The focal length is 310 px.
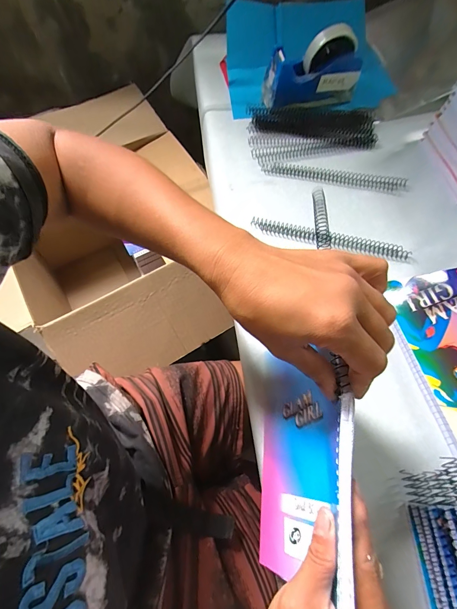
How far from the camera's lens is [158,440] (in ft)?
1.357

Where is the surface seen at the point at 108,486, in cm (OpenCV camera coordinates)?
(-10.2, 15.5, 26.5)

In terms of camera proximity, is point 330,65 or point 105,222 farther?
point 330,65

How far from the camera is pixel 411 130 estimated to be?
21.43 inches

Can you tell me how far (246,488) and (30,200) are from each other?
17.94 inches

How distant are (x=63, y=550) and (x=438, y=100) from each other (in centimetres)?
78.0

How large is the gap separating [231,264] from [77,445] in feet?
0.587

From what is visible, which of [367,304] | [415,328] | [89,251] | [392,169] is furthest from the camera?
[89,251]

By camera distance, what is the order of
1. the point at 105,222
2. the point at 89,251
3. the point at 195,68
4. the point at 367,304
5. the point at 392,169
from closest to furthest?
the point at 367,304, the point at 105,222, the point at 392,169, the point at 195,68, the point at 89,251

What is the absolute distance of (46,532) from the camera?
185mm

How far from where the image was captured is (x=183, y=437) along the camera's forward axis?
439mm

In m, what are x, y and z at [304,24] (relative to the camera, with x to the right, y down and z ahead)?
(0.143, -0.524, 0.584)

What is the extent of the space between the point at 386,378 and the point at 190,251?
0.280m

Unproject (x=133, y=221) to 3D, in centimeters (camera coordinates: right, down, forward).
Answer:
(-7.0, -6.2, 23.1)

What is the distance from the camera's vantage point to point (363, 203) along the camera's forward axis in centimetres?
48.1

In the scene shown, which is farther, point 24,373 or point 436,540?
point 436,540

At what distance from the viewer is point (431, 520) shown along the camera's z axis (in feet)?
0.879

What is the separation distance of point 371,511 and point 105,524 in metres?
0.243

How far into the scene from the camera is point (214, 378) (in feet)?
1.727

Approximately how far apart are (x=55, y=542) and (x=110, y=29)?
1002 millimetres

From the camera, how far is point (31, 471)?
19.4cm

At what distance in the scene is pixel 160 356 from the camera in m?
0.578

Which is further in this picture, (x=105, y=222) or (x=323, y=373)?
(x=105, y=222)
